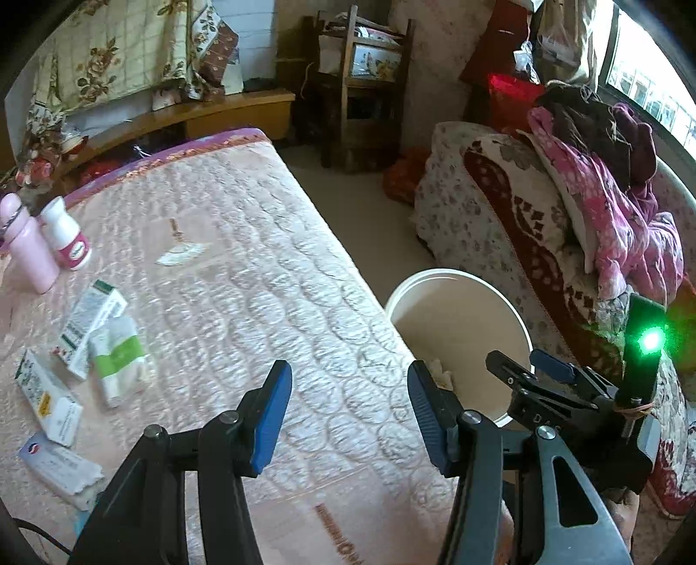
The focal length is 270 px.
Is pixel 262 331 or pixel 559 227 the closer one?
pixel 262 331

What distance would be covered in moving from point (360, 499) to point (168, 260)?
0.313 metres

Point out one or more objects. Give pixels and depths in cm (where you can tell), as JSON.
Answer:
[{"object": "green-and-white packet", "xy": [117, 361]}, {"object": "bucket", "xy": [435, 278], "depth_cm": 41.8}, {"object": "pink quilted bed", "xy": [243, 278], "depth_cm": 26.0}, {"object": "pink bottle", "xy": [28, 244]}, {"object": "flat packet", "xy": [60, 470]}, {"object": "wooden chair", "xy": [361, 87], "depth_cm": 98.5}]

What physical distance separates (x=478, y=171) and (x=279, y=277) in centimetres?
58.7

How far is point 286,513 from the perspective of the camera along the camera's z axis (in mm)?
142

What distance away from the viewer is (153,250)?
270 millimetres

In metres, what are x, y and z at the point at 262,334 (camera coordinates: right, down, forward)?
(-0.076, 0.032, 0.228)

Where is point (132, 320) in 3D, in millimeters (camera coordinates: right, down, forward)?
(-206, 22, 193)

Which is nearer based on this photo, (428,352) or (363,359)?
(363,359)

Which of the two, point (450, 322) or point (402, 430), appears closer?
point (402, 430)

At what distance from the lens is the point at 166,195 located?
1.119ft

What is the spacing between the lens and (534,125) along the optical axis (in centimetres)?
45.4

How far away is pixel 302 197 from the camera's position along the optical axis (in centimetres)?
36.4

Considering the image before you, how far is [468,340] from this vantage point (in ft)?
1.627

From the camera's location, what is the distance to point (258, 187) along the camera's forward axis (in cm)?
36.4

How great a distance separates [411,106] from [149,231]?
1.377 m

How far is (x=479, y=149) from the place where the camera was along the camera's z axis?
0.550 metres

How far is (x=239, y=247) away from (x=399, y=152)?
1.327 m
